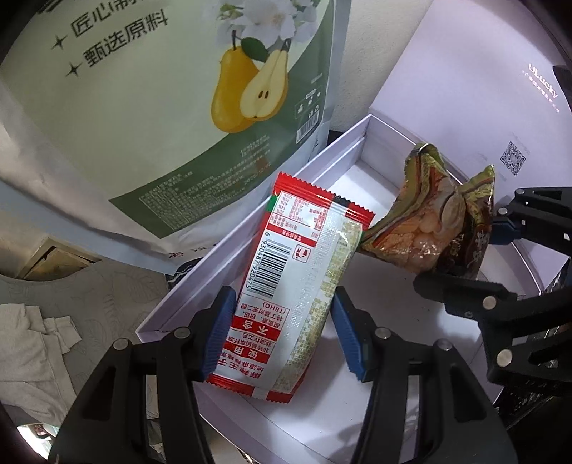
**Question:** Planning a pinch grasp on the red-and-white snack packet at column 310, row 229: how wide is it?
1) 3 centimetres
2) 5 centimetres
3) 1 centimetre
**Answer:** 2)

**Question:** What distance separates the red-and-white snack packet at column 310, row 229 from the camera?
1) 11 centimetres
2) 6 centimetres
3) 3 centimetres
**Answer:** 1)

